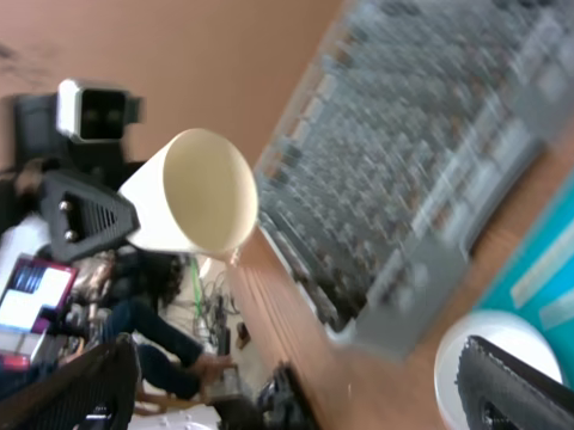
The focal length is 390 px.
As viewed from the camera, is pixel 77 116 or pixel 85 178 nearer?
pixel 85 178

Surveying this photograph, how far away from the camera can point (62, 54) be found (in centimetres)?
73.8

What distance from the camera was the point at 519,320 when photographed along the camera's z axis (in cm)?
35.9

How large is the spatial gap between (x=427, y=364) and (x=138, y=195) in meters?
0.396

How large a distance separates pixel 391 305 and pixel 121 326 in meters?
1.896

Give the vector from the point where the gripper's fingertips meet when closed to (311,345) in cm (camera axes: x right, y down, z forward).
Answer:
(3.9, 18.5, 55.6)

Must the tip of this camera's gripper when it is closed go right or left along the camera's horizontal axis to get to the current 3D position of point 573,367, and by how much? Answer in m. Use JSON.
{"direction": "right", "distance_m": 0.254}

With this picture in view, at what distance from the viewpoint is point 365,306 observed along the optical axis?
43.6cm

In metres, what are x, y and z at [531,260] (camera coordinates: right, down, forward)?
(0.257, 0.048, 0.398)

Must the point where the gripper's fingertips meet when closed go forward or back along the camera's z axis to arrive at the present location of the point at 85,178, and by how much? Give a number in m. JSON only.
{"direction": "forward", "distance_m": 0.173}

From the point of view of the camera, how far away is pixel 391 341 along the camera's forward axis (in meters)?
0.470

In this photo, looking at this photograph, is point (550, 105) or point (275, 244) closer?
point (550, 105)

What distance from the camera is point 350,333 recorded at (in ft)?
1.457

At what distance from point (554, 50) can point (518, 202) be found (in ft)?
0.531

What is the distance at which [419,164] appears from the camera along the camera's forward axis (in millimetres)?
563

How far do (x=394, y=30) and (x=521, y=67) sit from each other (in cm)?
39.8

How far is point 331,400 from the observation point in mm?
568

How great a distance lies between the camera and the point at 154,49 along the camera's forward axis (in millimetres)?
786

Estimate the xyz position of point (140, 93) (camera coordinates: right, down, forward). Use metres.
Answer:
(-0.303, -0.252, 0.808)

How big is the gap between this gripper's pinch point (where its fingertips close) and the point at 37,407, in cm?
5.3

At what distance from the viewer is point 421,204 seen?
535 mm

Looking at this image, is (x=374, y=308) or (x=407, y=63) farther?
(x=407, y=63)

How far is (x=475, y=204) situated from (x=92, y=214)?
0.378 meters

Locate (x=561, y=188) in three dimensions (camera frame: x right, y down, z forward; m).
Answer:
(0.293, -0.029, 0.403)

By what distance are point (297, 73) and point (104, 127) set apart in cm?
66.7

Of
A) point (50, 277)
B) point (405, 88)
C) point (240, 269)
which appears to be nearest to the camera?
point (405, 88)

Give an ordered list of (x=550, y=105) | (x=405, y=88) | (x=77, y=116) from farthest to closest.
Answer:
(x=405, y=88)
(x=550, y=105)
(x=77, y=116)
